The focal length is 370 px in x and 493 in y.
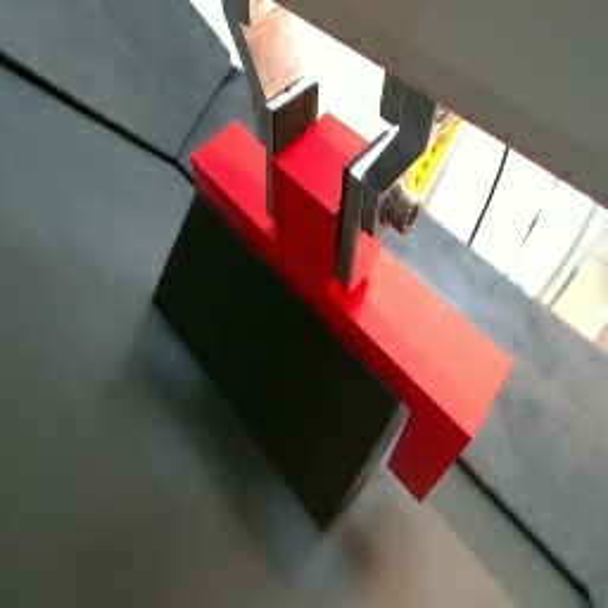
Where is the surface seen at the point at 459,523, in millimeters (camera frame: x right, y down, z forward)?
(103, 103, 234)

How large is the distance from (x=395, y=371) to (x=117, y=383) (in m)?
0.098

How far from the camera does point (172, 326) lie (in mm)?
182

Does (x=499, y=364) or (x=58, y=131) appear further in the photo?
(x=58, y=131)

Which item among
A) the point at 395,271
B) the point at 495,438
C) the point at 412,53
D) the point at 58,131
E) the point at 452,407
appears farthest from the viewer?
the point at 495,438

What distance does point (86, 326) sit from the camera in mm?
141

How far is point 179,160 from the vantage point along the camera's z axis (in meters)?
0.509

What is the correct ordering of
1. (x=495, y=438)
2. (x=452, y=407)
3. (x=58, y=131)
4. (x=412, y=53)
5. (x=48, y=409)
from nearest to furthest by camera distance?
(x=412, y=53), (x=48, y=409), (x=452, y=407), (x=58, y=131), (x=495, y=438)

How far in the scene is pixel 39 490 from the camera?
0.086 metres

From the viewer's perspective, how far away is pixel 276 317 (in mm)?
156

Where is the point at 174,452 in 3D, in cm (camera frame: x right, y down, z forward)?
(-4.0, 3.6, 12.3)

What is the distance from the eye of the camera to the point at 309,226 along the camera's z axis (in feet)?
0.438

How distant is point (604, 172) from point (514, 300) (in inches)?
16.42

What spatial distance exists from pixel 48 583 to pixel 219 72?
0.630 metres

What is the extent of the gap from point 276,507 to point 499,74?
4.69 inches

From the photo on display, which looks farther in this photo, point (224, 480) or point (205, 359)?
point (205, 359)

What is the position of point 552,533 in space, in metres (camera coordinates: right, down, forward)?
(0.211, 0.140, 0.304)

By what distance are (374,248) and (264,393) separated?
0.208 feet

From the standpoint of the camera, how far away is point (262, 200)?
0.169 m

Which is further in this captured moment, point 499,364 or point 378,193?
point 499,364

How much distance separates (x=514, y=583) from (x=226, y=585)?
20.6 cm

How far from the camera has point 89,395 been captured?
0.116 metres

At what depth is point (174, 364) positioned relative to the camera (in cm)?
16.0
